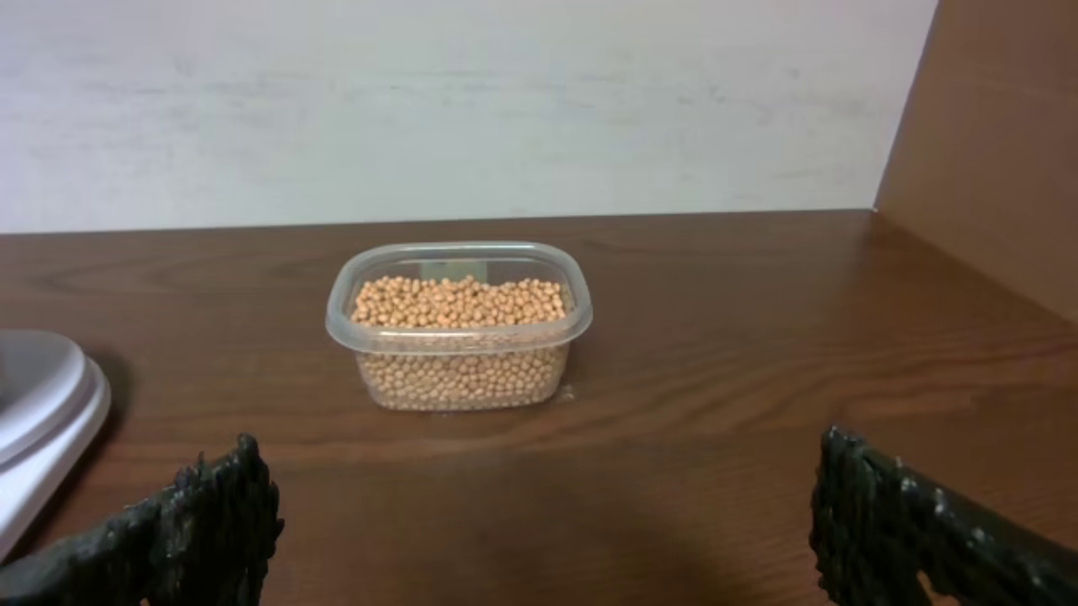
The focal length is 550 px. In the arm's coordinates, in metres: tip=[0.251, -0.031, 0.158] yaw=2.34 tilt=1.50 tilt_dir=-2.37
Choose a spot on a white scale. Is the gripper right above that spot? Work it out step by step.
White scale: pixel (54, 386)
Going straight down, the gripper lands: below the picture
Error right in the picture ≈ -0.272 m
Error up in the picture ≈ 0.177 m
Picture right, in the arm's axes = (cos(yaw), sin(yaw)) = (cos(2.34), sin(2.34)) = (-0.696, 0.718)
Picture up, in the arm's axes = (-sin(yaw), cos(yaw)) = (-0.718, -0.696)
Move = error right × picture right + error up × picture up = -0.272 × (-0.696, 0.718) + 0.177 × (-0.718, -0.696) = (0.062, -0.318) m
Goal = tip + move = (0.251, -0.031) + (0.062, -0.318) = (0.313, -0.349) m
Distance to move = √(0.062² + (-0.318)²) = 0.324 m
Lined up (within 0.02 m)? 0.324 ≥ 0.02, so no
